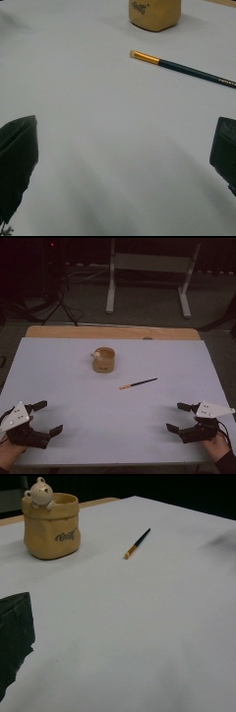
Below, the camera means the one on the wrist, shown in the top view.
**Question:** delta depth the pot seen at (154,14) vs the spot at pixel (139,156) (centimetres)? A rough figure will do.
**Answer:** 15 centimetres.

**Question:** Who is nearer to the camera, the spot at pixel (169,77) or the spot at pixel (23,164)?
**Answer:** The spot at pixel (23,164).

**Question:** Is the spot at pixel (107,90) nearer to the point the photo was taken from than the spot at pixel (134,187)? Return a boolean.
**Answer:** False

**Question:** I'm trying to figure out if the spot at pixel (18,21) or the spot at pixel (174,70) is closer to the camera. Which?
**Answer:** The spot at pixel (174,70).

